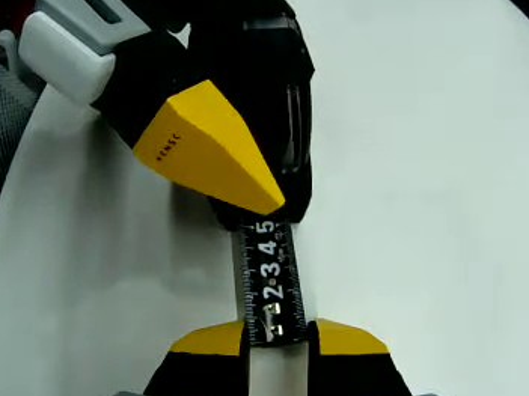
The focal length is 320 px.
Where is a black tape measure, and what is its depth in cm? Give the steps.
Location: (264, 243)
Endpoints: (243, 287), (297, 279)
Apparent size = √((297 − 243)² + (287 − 279)²) = 55 px
Physical size ≈ 2.1 cm
Distance = focal length × physical size ÷ apparent size = 320 × 2.1 ÷ 55 = 12.2 cm
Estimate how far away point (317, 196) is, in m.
0.167
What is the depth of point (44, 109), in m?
0.222
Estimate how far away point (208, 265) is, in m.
0.145
